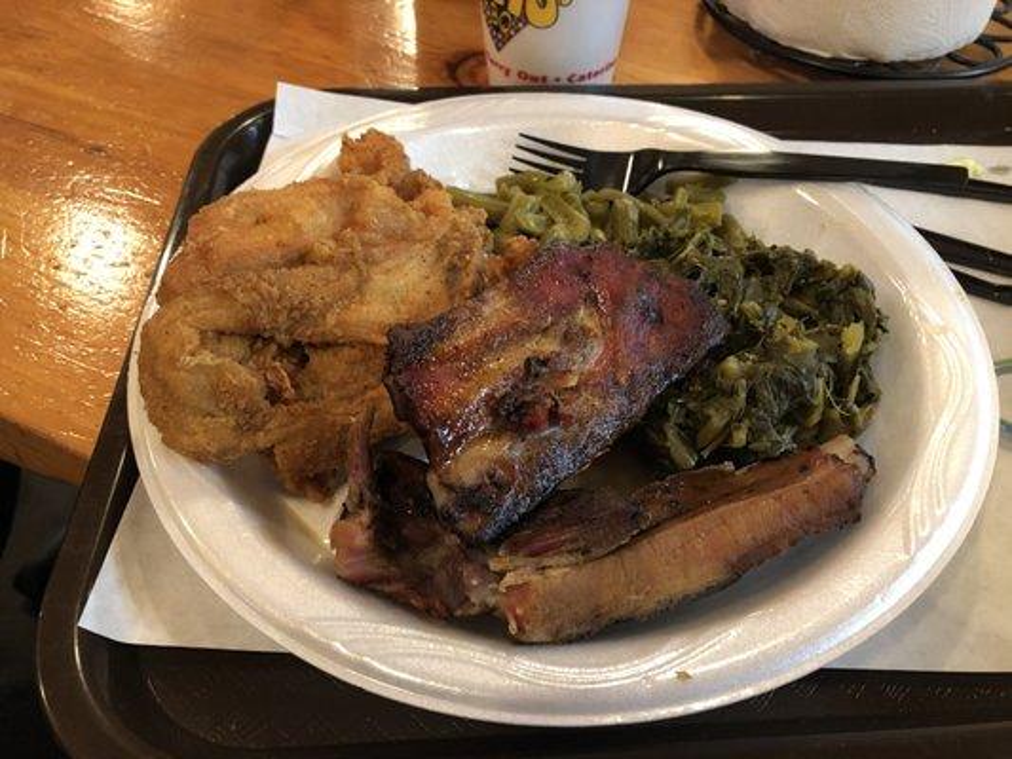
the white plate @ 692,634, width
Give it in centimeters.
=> 24.7 centimeters
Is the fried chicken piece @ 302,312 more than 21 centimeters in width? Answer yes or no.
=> no
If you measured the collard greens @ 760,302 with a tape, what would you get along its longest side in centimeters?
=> 15.0 centimeters
